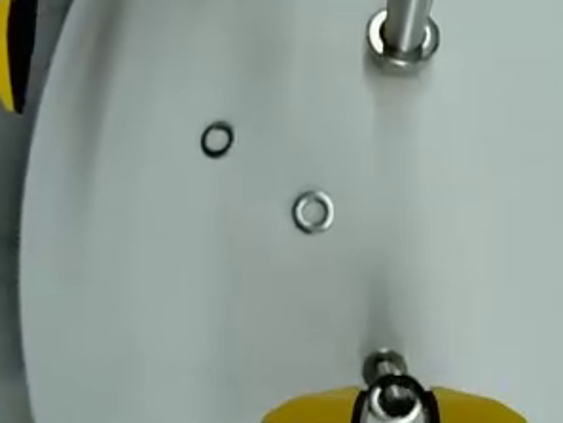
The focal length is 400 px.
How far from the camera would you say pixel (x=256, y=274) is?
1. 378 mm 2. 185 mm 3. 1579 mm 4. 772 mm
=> 2. 185 mm
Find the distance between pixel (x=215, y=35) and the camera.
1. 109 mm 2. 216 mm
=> 2. 216 mm
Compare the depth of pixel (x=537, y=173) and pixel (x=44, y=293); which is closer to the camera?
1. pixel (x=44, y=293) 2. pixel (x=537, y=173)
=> 2. pixel (x=537, y=173)
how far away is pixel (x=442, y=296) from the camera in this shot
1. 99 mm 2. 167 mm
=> 2. 167 mm
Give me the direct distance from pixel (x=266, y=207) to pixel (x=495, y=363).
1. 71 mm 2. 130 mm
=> 2. 130 mm
